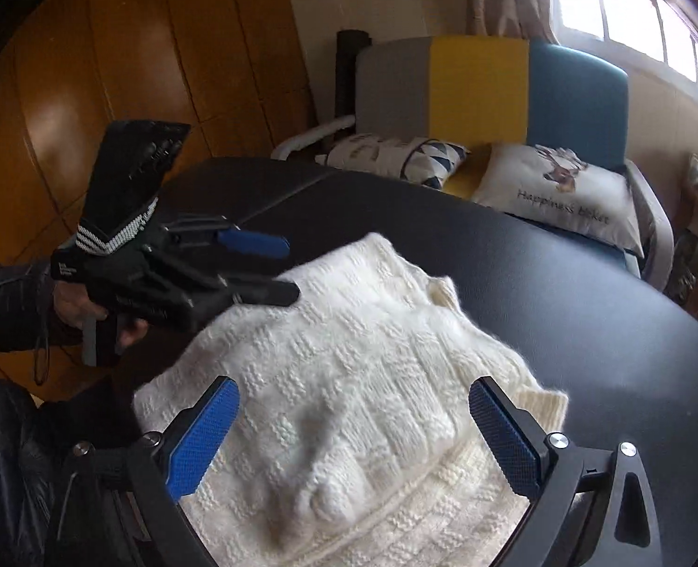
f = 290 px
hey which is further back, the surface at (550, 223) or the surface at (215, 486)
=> the surface at (550, 223)
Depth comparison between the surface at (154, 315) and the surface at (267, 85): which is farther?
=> the surface at (267, 85)
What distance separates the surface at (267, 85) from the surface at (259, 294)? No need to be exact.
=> approximately 164 cm
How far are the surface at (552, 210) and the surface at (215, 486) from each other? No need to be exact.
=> approximately 85 cm
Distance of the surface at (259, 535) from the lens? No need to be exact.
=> approximately 11 cm
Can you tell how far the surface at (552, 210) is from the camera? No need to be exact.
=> approximately 61 cm
